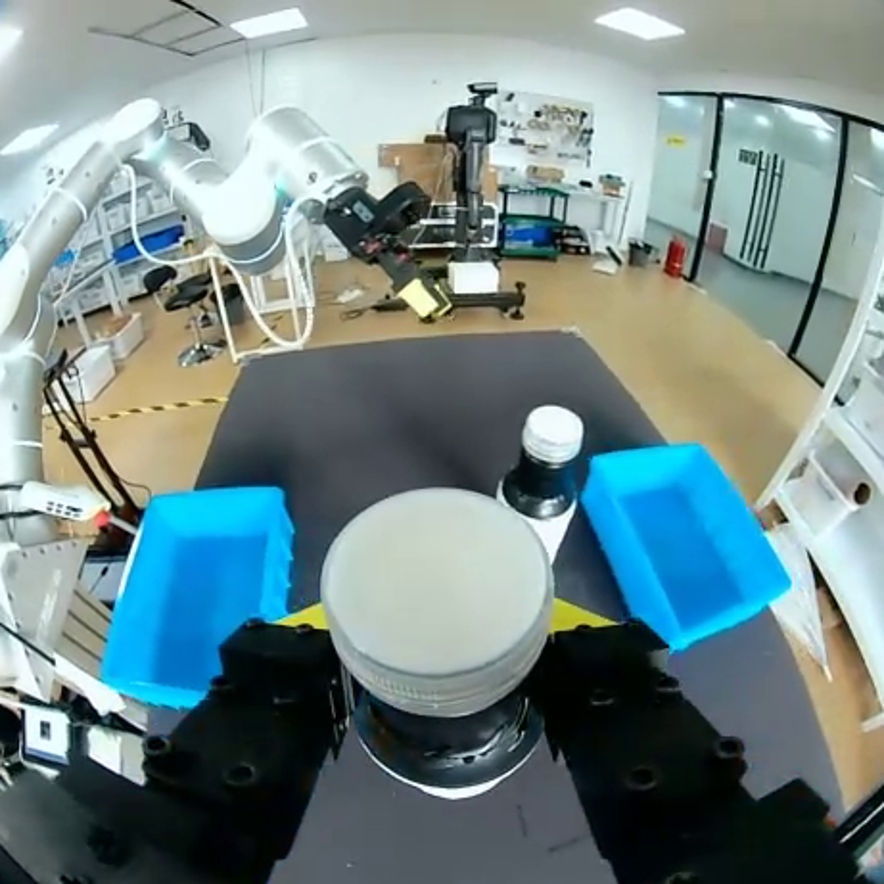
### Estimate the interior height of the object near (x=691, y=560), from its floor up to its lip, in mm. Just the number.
68

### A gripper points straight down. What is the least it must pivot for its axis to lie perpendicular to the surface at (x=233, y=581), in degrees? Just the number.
2

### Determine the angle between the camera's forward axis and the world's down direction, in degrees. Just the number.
48

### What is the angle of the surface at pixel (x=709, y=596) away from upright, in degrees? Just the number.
88

